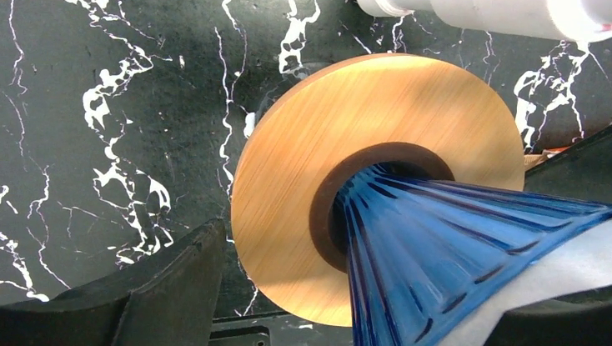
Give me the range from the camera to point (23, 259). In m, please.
Roughly 0.281 m.

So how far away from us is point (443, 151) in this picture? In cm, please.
Roughly 13.5 cm.

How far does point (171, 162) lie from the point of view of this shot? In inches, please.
Roughly 10.5 in.

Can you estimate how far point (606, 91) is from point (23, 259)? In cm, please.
Roughly 49.4 cm.

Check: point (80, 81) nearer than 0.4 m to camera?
Yes.

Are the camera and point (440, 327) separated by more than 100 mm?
No.

